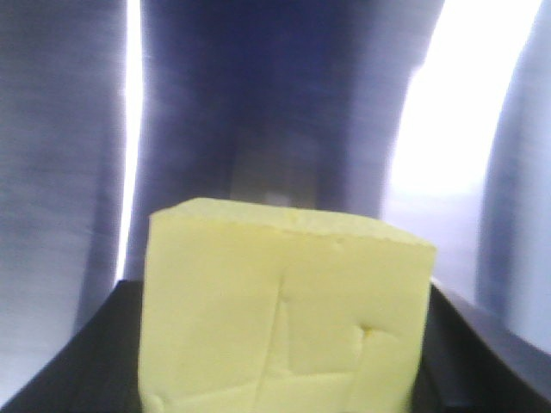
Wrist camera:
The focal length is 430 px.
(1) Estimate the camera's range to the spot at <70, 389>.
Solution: 7.1 cm.
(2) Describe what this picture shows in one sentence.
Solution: A pale yellow block-like object with creases on its front is seen close up at the bottom, in front of a blurry, shiny, dark bluish-grey surface with bright reflections.
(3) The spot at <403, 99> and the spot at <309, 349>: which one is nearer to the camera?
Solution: The spot at <309, 349>.
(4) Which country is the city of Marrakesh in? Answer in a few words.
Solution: Morocco
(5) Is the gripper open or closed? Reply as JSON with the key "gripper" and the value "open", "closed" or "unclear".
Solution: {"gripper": "unclear"}
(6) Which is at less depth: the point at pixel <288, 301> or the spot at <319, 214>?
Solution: The point at pixel <288, 301>.
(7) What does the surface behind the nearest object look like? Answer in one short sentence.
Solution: It is dark, smooth and shiny, with bright streaks of reflected light.
